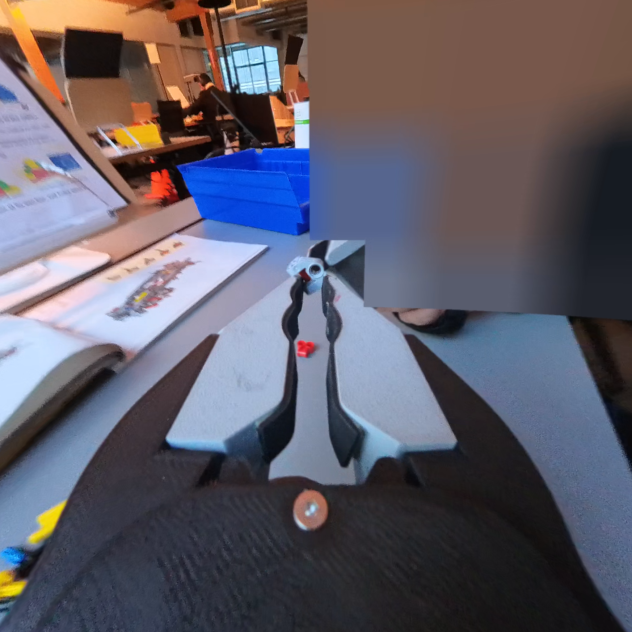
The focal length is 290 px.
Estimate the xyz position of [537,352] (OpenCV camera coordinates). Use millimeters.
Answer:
(180, 29, 239)

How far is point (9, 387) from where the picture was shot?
0.728ft

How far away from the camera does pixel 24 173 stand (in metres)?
0.361

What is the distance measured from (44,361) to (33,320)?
12.1cm

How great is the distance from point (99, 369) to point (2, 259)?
20.2 centimetres

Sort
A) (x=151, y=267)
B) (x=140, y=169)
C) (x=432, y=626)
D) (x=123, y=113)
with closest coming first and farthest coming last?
(x=432, y=626)
(x=151, y=267)
(x=123, y=113)
(x=140, y=169)

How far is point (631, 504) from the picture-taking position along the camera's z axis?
0.154 metres

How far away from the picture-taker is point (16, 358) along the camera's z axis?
24.8cm

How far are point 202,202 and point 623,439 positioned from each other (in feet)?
2.195

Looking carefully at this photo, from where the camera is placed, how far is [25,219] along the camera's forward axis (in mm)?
346

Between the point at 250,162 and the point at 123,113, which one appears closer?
the point at 250,162

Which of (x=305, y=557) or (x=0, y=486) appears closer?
(x=305, y=557)

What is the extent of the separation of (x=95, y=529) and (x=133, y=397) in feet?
0.719

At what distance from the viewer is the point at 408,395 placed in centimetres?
7.6

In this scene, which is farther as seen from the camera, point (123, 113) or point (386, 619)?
point (123, 113)

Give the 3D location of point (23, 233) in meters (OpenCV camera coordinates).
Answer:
(-0.347, -0.099, 0.339)

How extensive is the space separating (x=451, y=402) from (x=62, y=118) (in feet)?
2.022

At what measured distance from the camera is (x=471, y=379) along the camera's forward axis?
22.5 centimetres

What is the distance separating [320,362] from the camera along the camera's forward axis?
252mm

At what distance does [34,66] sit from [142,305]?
7052 millimetres

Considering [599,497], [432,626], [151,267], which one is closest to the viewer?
[432,626]

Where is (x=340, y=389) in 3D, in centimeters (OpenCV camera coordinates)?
(0.6, 1.9, 7.7)

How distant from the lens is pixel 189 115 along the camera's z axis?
4132 mm
